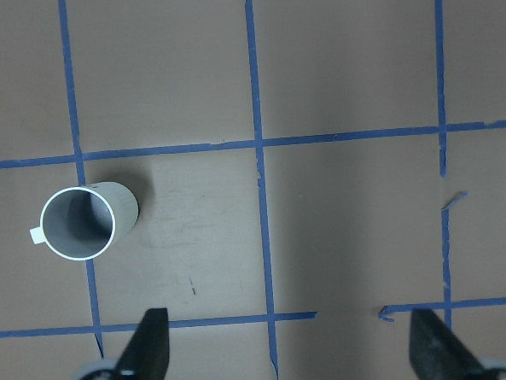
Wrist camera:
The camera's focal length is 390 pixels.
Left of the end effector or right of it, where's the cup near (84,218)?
Going by the photo, left.
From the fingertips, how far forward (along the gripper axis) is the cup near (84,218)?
36.1 cm.
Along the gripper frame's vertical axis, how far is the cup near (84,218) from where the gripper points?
Go 3.6 cm down.
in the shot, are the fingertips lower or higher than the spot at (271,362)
In the shot, the fingertips appear higher than the spot at (271,362).
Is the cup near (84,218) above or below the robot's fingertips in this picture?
The cup near (84,218) appears above the robot's fingertips in the picture.
